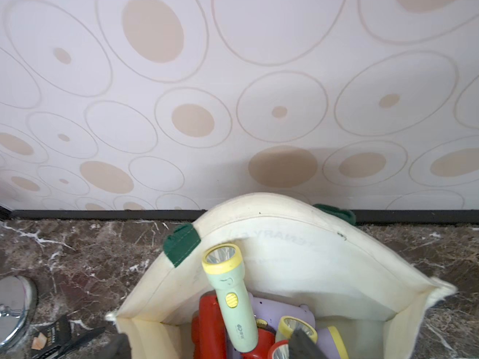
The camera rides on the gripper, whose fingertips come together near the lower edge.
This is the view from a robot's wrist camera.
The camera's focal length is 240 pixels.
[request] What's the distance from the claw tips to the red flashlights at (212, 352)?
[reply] 0.252 m from the fingertips.
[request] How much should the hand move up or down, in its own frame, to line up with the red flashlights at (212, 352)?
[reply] It's 0.209 m down.
